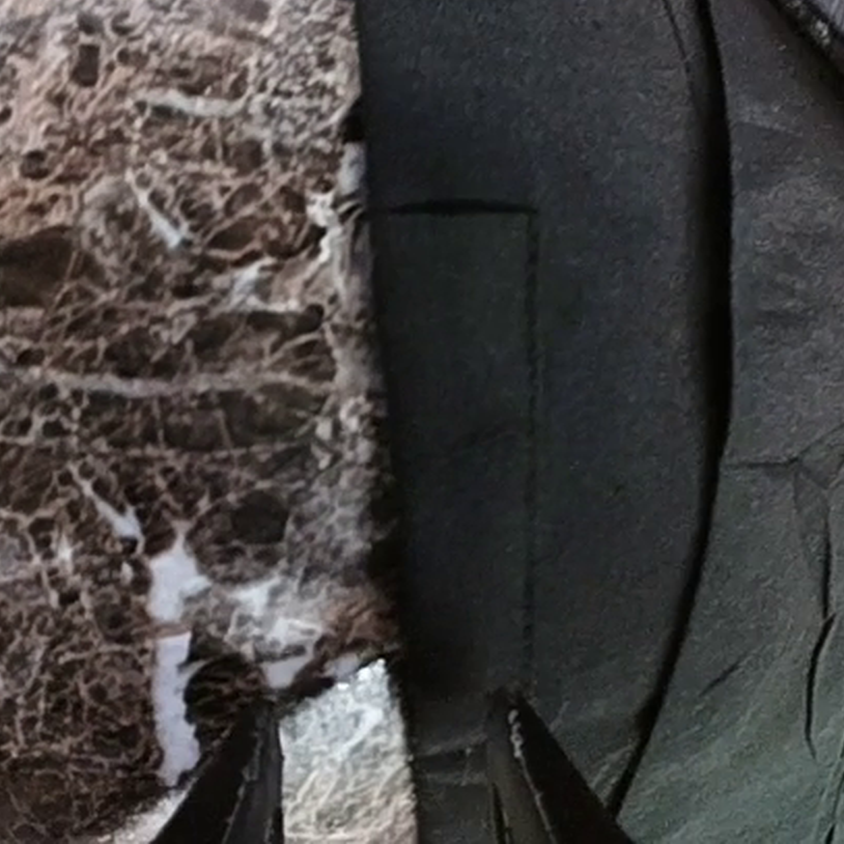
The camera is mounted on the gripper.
* **the black cloth seen at <670, 289> side relative to gripper (left/right):** Right.
* **forward end effector travel left to the black cloth seen at <670, 289>:** 1.8 inches.
